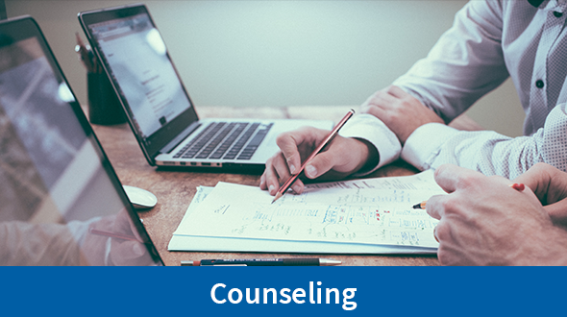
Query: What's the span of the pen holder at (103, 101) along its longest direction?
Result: Best guess, 9.1 centimeters.
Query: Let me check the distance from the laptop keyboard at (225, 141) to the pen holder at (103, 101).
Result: approx 25.1 centimeters
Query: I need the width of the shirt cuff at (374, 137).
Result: Around 7.6 centimeters across.
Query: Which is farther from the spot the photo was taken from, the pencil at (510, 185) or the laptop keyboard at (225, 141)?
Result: The laptop keyboard, by depth.
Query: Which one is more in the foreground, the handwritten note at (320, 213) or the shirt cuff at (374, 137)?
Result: The closer one is the handwritten note.
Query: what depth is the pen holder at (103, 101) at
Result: Estimated at 75.3 centimeters.
